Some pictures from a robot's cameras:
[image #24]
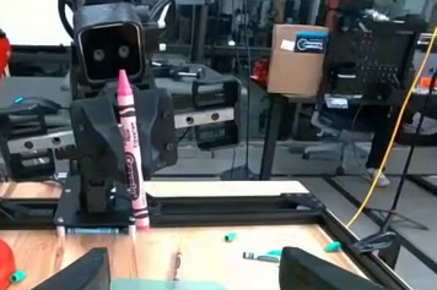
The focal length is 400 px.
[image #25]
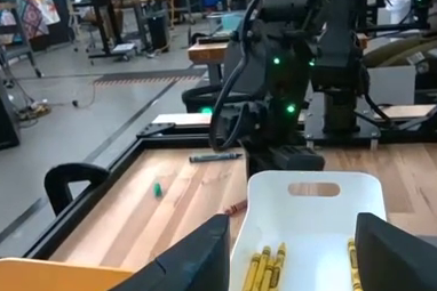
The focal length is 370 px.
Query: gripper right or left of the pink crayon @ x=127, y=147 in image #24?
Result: right
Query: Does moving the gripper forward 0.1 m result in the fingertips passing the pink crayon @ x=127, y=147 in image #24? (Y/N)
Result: N
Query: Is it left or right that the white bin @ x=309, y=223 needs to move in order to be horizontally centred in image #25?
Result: left
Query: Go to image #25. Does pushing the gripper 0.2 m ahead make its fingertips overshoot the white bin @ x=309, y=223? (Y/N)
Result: N
